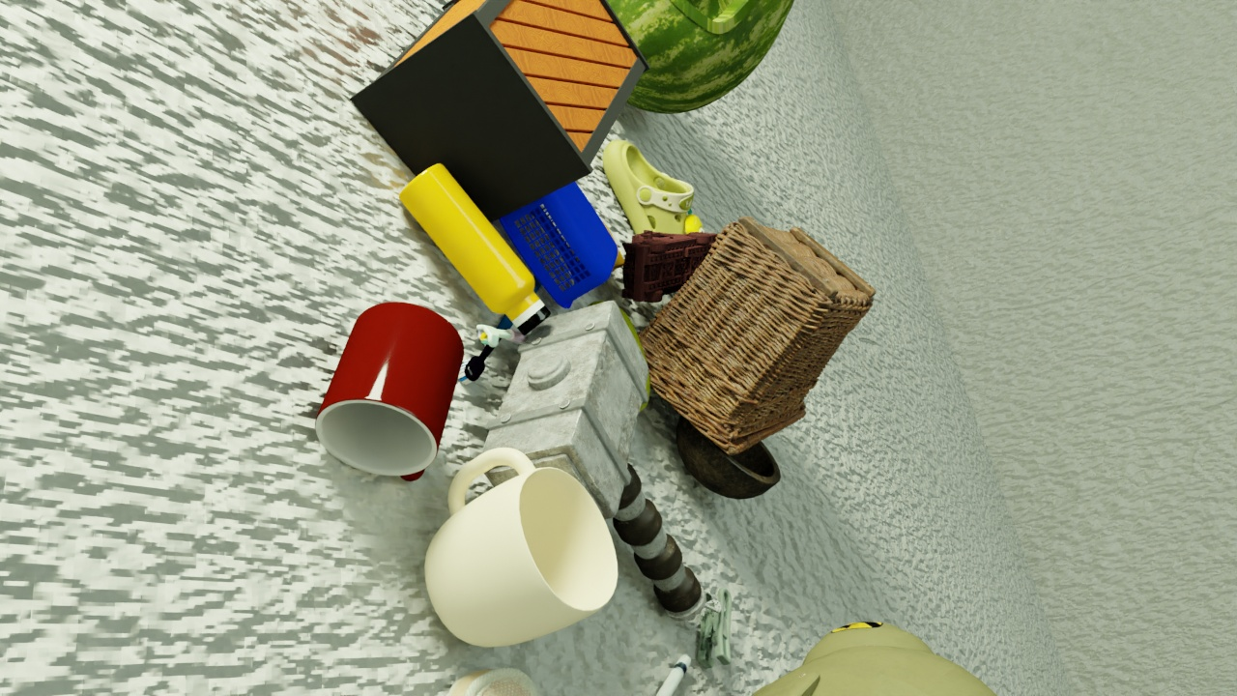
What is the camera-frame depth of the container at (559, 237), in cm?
80.9
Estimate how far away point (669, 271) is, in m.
0.915
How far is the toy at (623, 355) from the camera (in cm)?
83.0
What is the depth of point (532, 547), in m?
0.517
